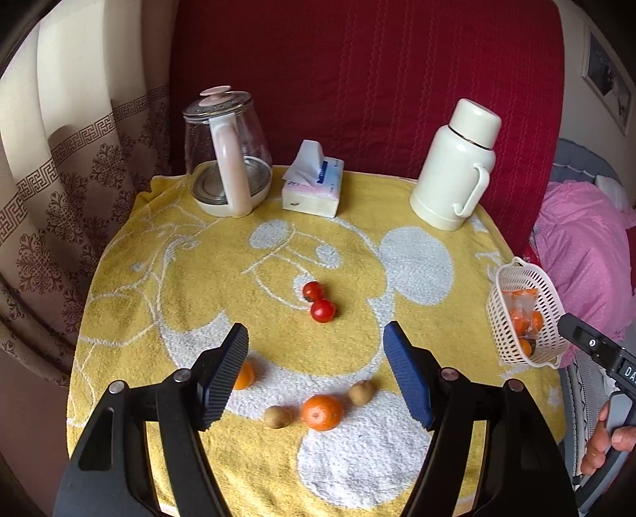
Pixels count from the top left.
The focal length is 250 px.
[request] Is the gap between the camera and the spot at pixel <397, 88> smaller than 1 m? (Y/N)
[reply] Y
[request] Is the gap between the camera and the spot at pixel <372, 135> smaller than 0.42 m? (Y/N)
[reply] N
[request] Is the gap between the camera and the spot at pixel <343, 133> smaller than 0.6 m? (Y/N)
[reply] N
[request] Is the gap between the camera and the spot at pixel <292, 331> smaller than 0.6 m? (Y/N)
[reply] Y
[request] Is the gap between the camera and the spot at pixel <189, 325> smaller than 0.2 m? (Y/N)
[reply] N
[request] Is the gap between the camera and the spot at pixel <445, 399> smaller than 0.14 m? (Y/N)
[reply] Y
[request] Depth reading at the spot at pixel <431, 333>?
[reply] 0.291 m
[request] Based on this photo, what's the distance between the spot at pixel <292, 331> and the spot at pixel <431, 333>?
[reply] 0.183 m
